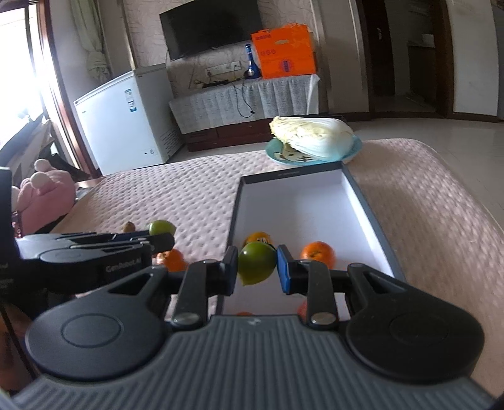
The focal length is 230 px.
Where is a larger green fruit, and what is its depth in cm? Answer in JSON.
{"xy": [258, 256], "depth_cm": 13.0}
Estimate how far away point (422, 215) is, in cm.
27.7
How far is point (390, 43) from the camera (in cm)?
233.7
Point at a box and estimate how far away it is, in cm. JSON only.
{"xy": [284, 50], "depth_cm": 142.9}
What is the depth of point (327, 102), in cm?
194.5
